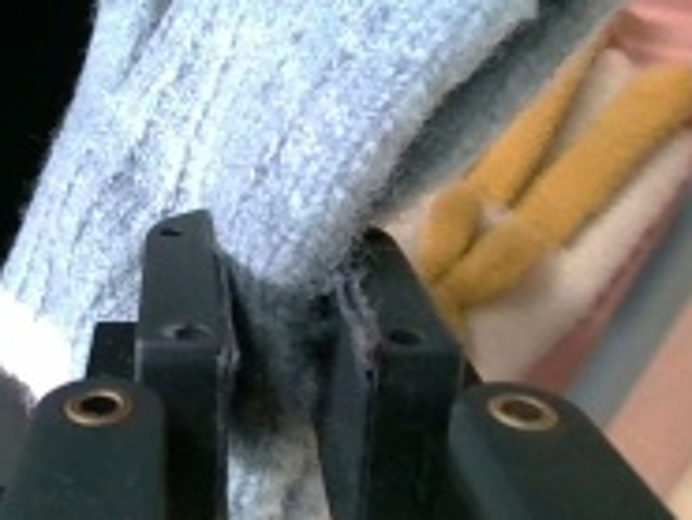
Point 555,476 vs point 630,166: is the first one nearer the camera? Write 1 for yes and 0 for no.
1

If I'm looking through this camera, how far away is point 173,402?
2.9 in.

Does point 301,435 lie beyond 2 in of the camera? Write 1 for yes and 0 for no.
1

